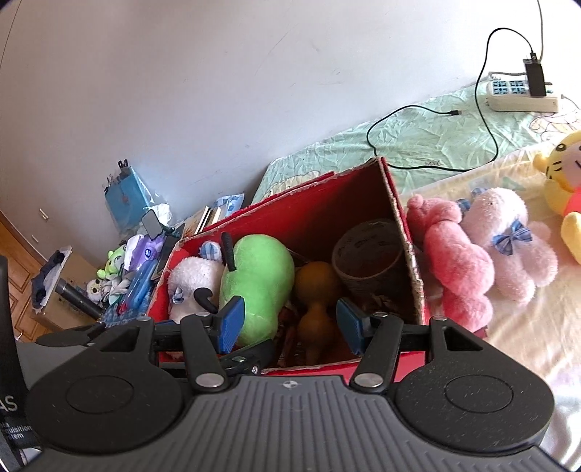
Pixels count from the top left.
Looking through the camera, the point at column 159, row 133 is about 701 millimetres away.
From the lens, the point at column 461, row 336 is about 70 millimetres away.
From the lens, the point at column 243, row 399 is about 50 millimetres away.
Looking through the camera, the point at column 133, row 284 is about 669 millimetres away.
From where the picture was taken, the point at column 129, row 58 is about 527 millimetres away.
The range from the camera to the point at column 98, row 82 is 575 millimetres.
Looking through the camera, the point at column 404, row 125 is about 508 millimetres away.
